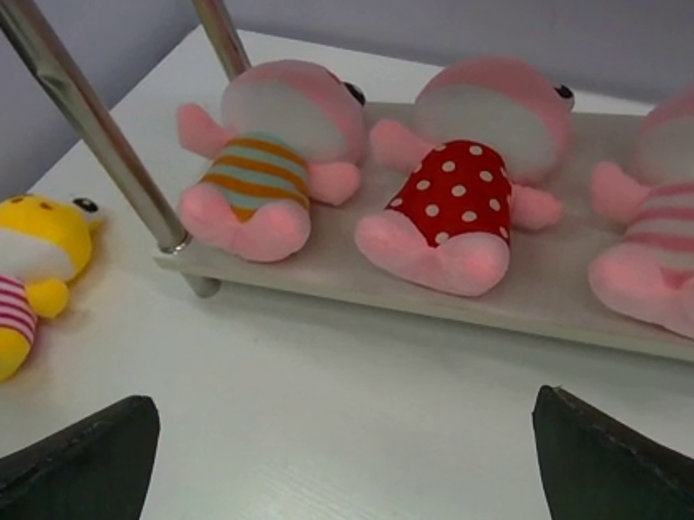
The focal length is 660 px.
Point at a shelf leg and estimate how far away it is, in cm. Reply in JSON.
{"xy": [151, 210], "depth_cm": 49.6}
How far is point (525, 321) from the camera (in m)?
0.416
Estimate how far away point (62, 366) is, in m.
0.574
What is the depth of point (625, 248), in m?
0.359
